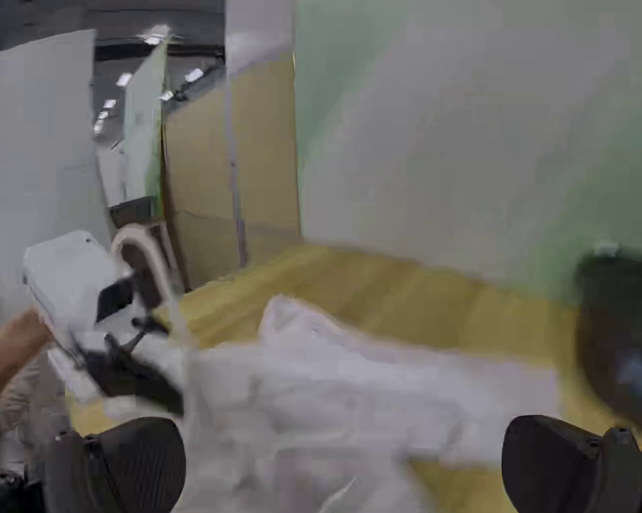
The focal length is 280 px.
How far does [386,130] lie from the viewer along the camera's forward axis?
0.63 metres

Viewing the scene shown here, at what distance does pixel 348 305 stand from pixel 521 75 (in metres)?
0.58

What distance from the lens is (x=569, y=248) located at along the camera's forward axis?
427mm

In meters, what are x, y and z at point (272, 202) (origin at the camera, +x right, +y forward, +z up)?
(-0.176, 1.006, 0.196)

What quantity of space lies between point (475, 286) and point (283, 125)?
72.5cm

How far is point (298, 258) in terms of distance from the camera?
0.77 m

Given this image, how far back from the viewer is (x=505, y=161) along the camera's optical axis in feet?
1.56

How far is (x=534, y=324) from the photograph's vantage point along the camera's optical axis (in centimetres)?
39.5

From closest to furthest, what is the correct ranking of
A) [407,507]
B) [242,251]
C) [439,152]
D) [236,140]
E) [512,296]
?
[407,507], [512,296], [439,152], [236,140], [242,251]

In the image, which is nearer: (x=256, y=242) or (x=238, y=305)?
(x=238, y=305)

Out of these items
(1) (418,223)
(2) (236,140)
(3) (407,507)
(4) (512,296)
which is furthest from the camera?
(2) (236,140)

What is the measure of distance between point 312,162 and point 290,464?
29.94 inches

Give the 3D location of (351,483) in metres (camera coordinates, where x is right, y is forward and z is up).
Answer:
(0.025, 0.208, -0.212)

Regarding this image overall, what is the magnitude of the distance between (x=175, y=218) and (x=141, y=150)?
69.1 cm

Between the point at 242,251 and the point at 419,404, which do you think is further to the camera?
the point at 242,251

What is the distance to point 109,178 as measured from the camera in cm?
230.8

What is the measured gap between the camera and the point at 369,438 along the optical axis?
256 millimetres

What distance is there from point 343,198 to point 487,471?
2.331 ft

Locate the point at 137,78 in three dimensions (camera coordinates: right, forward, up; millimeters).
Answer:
(-1526, 1741, 1496)

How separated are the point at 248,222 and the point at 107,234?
0.89m

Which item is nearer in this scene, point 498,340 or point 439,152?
point 498,340

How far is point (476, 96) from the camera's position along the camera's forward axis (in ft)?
1.54

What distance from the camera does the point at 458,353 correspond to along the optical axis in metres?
0.36
